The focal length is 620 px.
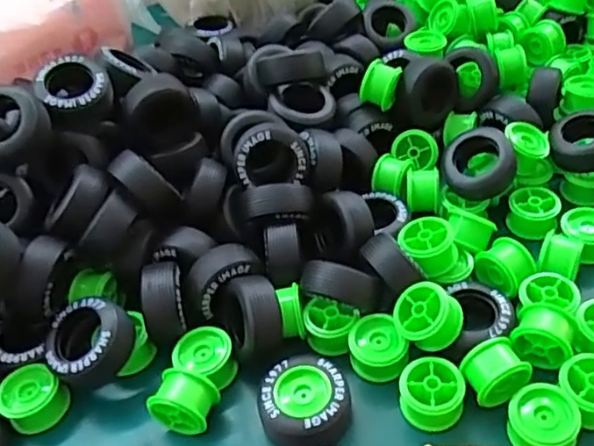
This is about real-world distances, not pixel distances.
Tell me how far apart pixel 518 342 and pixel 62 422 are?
267 millimetres

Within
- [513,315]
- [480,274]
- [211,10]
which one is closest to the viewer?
[513,315]

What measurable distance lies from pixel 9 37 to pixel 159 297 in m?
0.352

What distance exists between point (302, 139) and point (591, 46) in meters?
0.312

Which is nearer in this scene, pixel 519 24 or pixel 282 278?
pixel 282 278

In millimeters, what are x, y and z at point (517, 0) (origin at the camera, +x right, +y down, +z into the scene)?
(201, -203, 559)

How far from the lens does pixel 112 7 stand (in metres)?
0.644

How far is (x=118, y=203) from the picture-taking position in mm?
388

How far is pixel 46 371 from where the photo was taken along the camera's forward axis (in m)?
0.365

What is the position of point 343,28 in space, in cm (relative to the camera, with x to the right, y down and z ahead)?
(3.9, -16.4, 52.4)

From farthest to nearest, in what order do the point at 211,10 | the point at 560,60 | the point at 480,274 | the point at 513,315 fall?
the point at 211,10
the point at 560,60
the point at 480,274
the point at 513,315

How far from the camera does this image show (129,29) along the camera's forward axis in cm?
67.5

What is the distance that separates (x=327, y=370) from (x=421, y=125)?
0.707ft

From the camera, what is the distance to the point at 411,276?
359mm

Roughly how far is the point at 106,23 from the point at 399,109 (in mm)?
342

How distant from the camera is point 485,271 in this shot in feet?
1.259

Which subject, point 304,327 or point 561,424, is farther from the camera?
point 304,327

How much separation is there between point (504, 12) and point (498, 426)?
0.381 metres

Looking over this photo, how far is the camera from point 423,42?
1.666ft

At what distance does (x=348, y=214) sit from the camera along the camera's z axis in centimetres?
39.6

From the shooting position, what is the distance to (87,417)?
1.228 ft

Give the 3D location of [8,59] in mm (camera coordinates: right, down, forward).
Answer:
(-265, -151, 593)

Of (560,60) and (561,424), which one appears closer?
(561,424)
